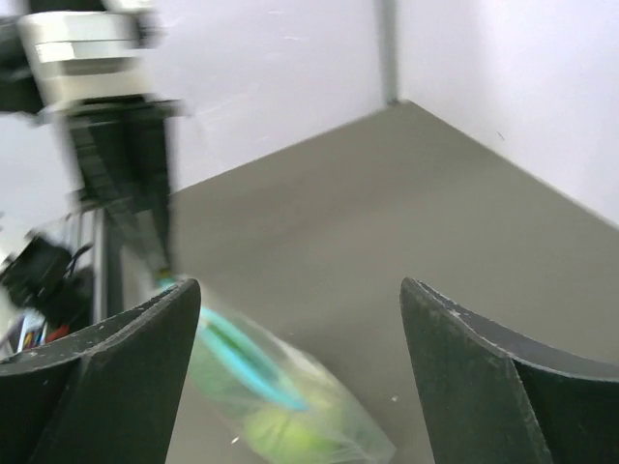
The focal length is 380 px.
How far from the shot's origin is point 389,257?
1.860 feet

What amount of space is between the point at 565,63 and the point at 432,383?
566mm

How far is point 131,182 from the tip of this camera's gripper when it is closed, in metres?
0.18

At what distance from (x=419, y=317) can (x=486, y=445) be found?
0.162 feet

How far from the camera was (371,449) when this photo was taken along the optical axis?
39.1 cm

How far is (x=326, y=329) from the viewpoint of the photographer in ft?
1.65

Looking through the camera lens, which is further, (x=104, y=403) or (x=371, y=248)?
(x=371, y=248)

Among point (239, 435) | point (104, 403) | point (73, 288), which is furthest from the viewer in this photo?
point (73, 288)

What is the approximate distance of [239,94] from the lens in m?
0.81

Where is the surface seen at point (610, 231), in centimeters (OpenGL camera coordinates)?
(41.8, 0.5, -52.0)

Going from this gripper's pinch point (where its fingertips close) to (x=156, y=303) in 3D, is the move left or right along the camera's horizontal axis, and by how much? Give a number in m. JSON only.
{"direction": "left", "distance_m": 0.042}

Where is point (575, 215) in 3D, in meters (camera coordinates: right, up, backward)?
(0.393, 0.030, -0.552)

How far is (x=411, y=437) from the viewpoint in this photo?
0.39m

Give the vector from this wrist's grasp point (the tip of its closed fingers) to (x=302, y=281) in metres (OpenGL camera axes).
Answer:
(-0.007, -0.049, -0.419)

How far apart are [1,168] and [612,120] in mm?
1011

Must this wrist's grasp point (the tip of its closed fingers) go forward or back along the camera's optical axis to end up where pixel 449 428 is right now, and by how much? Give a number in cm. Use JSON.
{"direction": "back", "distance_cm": 4.9}

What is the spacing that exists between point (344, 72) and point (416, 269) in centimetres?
54.2

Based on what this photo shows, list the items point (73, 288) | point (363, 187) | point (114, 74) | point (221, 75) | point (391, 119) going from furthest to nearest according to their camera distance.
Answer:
point (391, 119) > point (221, 75) > point (363, 187) > point (73, 288) > point (114, 74)

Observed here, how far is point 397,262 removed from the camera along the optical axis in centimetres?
55.8

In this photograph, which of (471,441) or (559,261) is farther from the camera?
(559,261)

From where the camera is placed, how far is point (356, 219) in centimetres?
63.9

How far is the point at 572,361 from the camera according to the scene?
0.241 ft

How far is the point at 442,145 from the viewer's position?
738mm

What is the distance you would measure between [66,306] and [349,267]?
43.3cm

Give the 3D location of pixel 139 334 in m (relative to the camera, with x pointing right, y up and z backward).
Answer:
(-0.042, -0.025, -0.094)

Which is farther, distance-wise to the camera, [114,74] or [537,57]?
[537,57]

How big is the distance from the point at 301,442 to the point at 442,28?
714mm
